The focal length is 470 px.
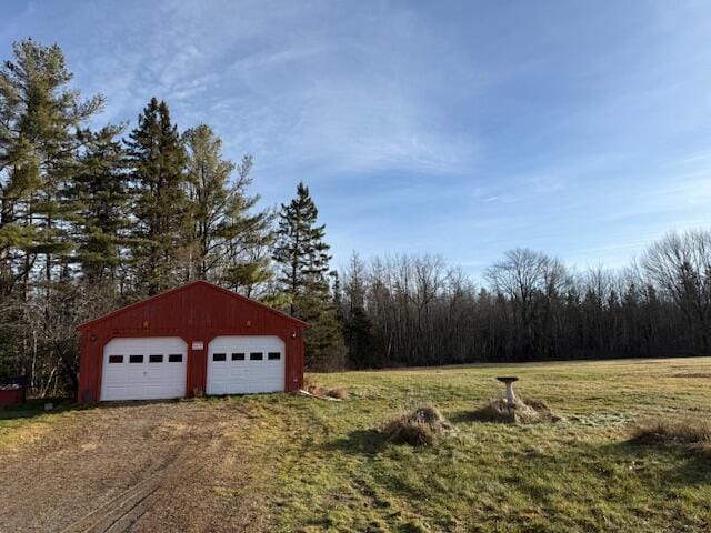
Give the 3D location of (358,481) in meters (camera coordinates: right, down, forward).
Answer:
(0.05, 3.61, 7.90)

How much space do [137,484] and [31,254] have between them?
17981 mm

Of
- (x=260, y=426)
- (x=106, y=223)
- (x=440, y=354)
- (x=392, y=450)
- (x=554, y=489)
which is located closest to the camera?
(x=554, y=489)

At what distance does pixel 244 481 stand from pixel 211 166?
2416 cm

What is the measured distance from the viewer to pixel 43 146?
20.9 metres

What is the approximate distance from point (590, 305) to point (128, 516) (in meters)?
62.2

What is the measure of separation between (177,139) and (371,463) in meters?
24.9

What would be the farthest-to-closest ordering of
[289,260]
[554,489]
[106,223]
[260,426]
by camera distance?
[289,260], [106,223], [260,426], [554,489]

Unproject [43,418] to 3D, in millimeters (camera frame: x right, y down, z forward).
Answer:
(-9638, 4690, 14547)

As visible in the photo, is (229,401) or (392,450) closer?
(392,450)

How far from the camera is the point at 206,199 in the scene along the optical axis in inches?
1131

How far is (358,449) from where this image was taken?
10.1 metres

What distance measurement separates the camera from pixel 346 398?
17625 millimetres

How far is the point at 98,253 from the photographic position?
22.8 meters

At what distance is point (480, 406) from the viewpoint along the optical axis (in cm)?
1409

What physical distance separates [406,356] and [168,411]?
39.5m

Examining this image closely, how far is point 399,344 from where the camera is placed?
176ft

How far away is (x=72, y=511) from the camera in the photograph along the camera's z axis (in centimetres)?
663

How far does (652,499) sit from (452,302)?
5045cm

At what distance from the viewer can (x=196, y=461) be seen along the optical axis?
30.5ft

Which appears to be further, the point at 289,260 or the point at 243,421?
the point at 289,260

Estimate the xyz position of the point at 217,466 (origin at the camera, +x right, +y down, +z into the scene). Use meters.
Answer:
(-2.60, 3.77, 8.85)

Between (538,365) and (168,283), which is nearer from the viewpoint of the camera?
(168,283)
